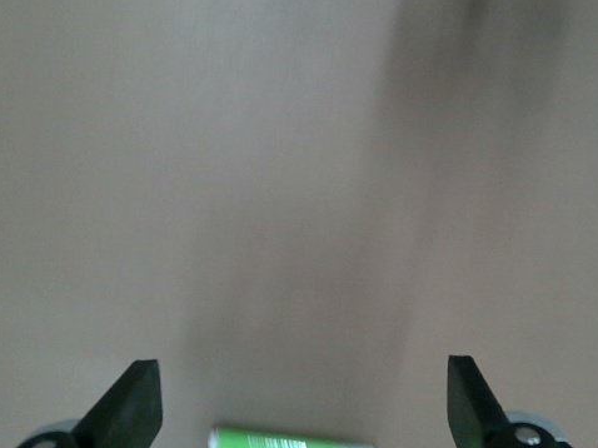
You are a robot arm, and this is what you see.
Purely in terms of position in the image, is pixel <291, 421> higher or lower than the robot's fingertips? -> In the image, pixel <291, 421> appears lower than the robot's fingertips.
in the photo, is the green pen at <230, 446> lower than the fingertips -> Yes.
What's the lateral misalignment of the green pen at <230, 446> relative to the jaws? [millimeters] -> Roughly 71 mm to the left for the green pen at <230, 446>.
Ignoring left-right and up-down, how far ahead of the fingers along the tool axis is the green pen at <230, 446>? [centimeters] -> 19.0 cm.
